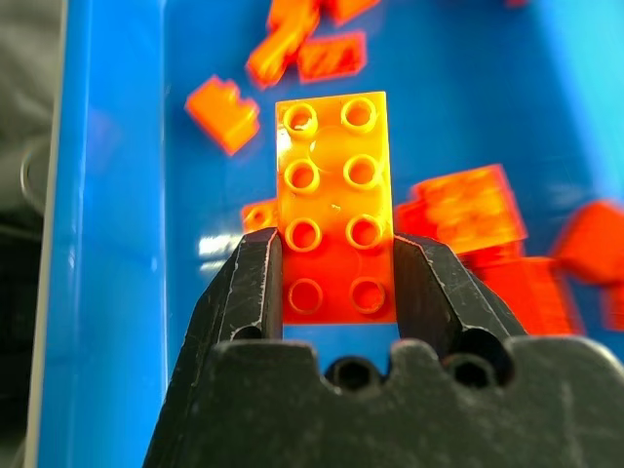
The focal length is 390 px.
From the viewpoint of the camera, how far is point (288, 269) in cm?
9.9

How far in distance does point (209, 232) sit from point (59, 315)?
0.083 metres

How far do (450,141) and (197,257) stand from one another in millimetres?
139

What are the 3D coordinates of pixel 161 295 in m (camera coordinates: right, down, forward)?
(-0.067, 0.029, 0.177)

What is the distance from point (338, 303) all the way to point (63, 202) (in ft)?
0.326

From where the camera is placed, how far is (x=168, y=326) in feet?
0.572

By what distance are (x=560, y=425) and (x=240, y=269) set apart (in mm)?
56

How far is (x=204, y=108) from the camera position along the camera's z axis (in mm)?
191

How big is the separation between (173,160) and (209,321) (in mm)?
156

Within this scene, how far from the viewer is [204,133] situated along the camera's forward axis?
0.670ft

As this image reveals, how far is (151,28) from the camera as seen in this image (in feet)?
0.681

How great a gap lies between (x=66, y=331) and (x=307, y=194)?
0.085 meters

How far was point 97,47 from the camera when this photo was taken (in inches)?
6.20

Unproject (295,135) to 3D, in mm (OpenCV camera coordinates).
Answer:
(-3, -26, 101)

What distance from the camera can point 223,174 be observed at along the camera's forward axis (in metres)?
0.198

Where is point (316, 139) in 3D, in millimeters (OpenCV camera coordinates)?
(2, -25, 103)

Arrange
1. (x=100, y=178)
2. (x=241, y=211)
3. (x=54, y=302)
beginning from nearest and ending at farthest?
1. (x=54, y=302)
2. (x=100, y=178)
3. (x=241, y=211)

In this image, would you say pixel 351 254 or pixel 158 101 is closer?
pixel 351 254

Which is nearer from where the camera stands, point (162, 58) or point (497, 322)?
point (497, 322)

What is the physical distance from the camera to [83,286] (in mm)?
124

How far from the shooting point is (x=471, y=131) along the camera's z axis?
194 mm

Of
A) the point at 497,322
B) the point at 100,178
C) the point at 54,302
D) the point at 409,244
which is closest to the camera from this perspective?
the point at 497,322
